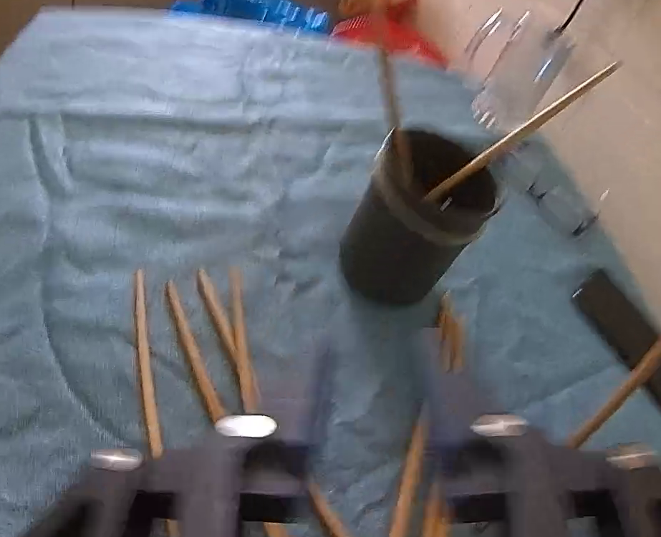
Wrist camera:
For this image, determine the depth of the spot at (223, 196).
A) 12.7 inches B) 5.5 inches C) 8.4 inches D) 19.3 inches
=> A
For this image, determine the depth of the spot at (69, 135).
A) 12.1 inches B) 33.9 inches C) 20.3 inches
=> A
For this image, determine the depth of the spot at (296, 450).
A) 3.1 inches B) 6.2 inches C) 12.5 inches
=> A
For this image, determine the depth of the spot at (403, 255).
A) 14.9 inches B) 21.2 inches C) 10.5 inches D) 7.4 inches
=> C
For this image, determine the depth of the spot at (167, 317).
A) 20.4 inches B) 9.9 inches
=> B
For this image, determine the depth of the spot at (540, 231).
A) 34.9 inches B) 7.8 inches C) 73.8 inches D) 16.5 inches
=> D
